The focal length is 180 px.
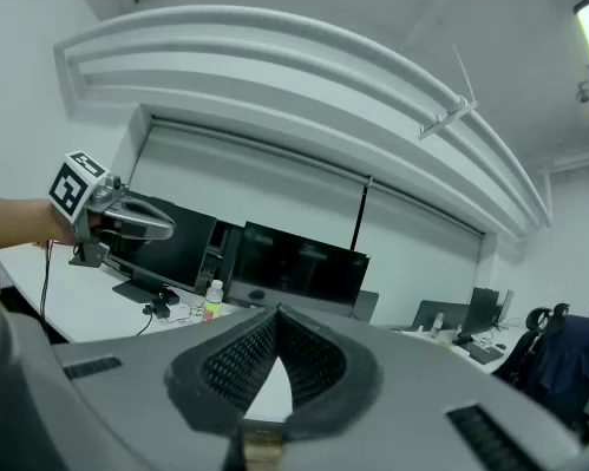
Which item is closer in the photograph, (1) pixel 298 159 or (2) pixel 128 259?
(2) pixel 128 259

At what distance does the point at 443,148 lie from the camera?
1041mm

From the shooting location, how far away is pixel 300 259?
79.2cm

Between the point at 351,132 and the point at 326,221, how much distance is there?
62.9 centimetres

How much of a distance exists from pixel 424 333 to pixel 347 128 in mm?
1566

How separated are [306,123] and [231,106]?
479mm

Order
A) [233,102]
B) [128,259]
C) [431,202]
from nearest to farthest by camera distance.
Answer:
[128,259], [233,102], [431,202]

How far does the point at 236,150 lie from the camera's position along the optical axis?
3.628ft

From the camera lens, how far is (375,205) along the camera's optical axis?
4.296 ft

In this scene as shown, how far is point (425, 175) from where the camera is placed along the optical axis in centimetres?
117.0

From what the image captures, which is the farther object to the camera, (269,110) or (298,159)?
(298,159)

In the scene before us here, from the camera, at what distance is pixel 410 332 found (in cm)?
111.5

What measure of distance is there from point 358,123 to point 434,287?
160.7 cm

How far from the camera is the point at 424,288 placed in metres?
1.439

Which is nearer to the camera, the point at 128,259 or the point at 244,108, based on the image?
the point at 128,259

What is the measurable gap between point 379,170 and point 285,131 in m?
0.683

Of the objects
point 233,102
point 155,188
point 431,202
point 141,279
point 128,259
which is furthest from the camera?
point 431,202

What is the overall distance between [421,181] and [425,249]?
2.078ft

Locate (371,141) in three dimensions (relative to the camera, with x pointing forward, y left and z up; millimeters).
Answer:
(1073, -536, 633)

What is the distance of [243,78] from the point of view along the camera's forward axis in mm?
769

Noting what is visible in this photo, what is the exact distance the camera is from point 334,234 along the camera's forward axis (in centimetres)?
126.4

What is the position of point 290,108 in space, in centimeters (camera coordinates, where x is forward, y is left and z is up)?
(93.3, 1.2, 78.0)

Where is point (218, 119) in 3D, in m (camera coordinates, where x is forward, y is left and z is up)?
(0.920, 0.470, 0.722)
